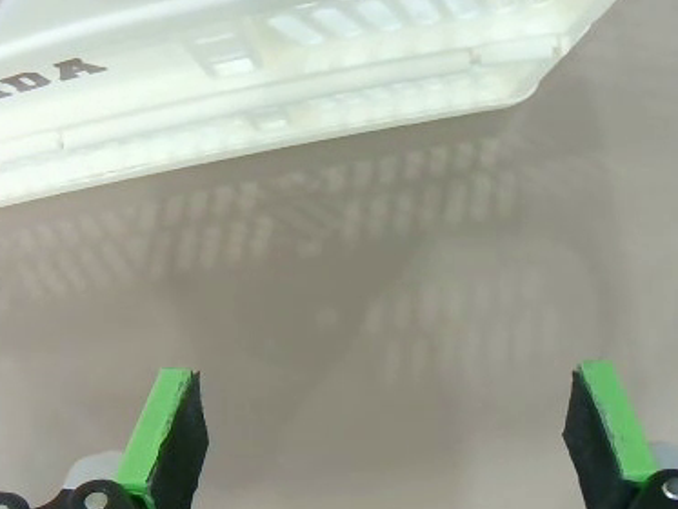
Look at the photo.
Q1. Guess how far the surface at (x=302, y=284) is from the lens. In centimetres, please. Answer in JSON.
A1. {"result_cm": 28.1}

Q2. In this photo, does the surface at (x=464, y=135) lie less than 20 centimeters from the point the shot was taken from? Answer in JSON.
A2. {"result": false}

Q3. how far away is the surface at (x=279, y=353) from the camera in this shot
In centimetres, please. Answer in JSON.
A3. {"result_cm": 28.1}

